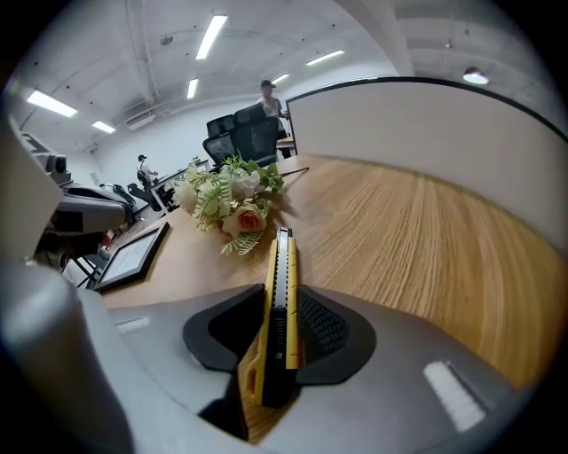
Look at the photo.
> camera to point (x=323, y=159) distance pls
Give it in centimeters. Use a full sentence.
The camera is separated from point (x=323, y=159) by 44.7 centimeters.
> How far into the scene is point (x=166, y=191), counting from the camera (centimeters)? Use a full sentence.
In this image, the depth of point (x=166, y=191) is roughly 228.2 centimeters.
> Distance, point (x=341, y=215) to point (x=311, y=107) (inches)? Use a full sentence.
Going straight from point (x=341, y=215) to point (x=311, y=107) covers 18.4 inches.
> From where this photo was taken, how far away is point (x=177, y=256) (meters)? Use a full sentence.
Seen from the camera, point (x=177, y=256) lies at a depth of 0.191 meters.
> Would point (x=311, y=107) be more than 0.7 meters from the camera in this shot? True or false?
false
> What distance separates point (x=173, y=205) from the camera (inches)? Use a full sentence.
The distance between the lens and point (x=173, y=205) is 95.9 inches.
